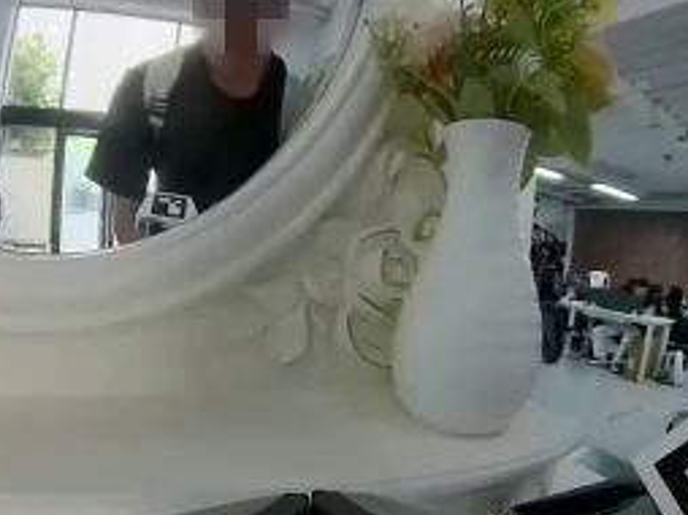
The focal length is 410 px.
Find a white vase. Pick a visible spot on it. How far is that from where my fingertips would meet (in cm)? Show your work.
Where the fingertips would meet: pixel (340, 471), depth ≈ 11.0 cm
White vase: pixel (467, 342), depth ≈ 23.7 cm
Ahead = object depth - fingertip depth = 23.7 - 11.0 = 12.7 cm
Right of the fingertips ≈ 8.6 cm
Down from the fingertips ≈ -1.7 cm
Straight-line distance = sqrt(ahead^2 + right^2 + down^2) = sqrt(12.7^2 + 8.6^2 + (-1.7)^2) = 15.4 cm
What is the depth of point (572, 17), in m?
0.198
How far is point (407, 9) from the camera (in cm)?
27.2
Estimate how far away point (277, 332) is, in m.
0.292
